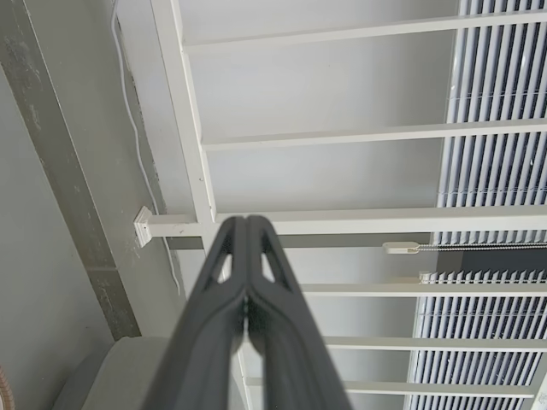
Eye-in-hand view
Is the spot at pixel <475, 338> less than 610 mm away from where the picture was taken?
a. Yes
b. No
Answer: b.
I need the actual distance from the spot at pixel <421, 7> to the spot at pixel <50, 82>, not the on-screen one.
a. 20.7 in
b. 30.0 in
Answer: b.
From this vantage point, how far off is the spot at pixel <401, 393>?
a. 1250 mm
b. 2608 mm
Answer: a.
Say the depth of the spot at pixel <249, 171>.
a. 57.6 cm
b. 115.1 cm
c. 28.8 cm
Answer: b.
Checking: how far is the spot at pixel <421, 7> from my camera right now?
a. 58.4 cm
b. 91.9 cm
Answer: b.
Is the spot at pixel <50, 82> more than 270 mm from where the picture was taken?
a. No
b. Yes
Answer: b.
